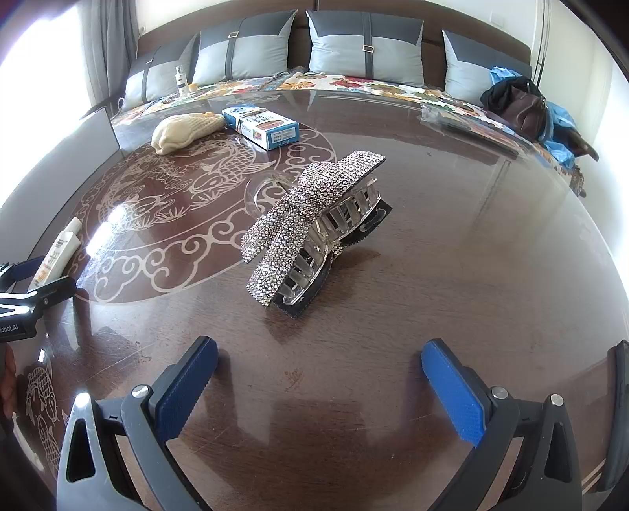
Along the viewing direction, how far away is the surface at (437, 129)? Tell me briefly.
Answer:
Roughly 0.295 m from the viewpoint.
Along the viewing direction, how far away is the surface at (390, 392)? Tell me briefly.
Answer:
Roughly 0.101 m from the viewpoint.
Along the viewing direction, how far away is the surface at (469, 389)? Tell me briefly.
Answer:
Roughly 0.064 m from the viewpoint.
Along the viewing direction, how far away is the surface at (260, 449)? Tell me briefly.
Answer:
Roughly 0.085 m from the viewpoint.
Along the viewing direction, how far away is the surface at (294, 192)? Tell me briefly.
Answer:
Roughly 0.106 m from the viewpoint.
